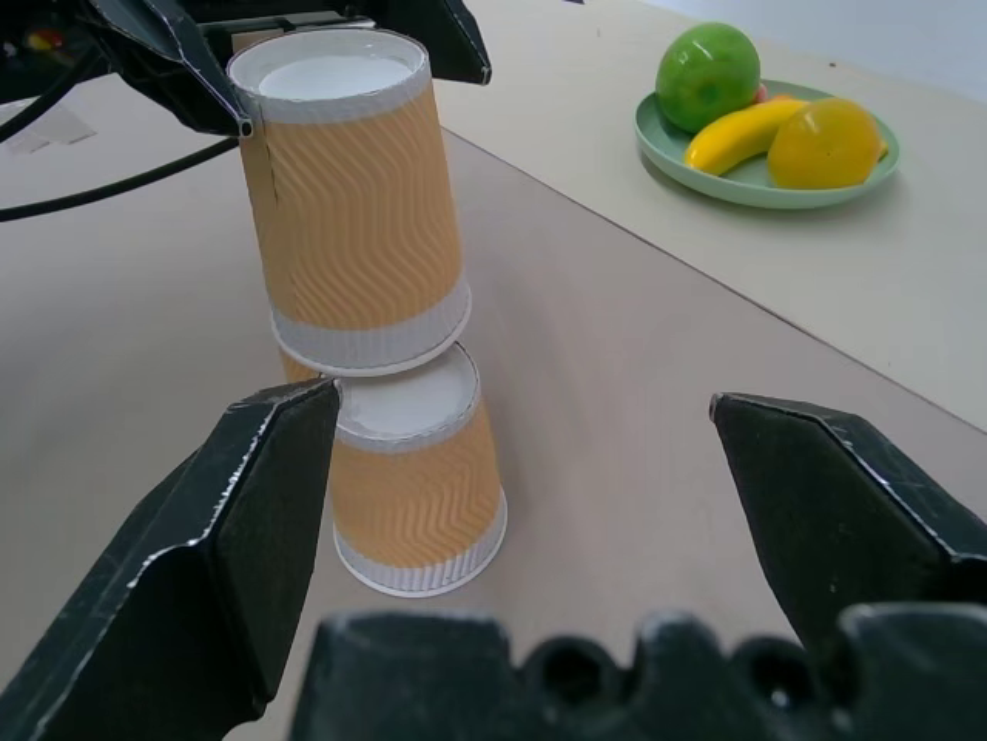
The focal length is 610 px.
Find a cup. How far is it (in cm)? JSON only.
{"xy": [344, 155], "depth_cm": 15.3}
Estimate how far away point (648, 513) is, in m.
0.27
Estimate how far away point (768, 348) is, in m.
0.34
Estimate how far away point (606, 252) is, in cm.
40.3
